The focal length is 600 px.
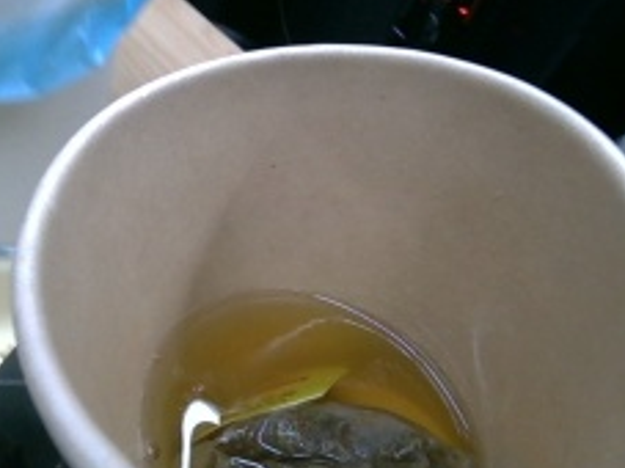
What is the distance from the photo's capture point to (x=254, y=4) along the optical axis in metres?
1.756

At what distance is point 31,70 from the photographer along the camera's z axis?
230 millimetres

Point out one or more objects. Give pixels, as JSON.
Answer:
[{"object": "cup", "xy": [370, 276]}]

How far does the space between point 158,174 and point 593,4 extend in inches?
66.75

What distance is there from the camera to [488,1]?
2037 mm

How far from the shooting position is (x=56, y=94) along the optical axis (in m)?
0.270

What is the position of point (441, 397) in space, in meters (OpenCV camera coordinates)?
(0.028, 0.035, 0.130)

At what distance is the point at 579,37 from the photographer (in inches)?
62.46

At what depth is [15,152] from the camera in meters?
0.273

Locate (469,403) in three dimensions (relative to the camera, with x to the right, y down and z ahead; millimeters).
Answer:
(32, 35, 124)

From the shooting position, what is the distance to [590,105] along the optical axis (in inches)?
72.79

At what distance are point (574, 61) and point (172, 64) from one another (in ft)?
4.651

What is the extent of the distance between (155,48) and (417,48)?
1.575 meters

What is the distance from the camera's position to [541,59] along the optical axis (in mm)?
1689
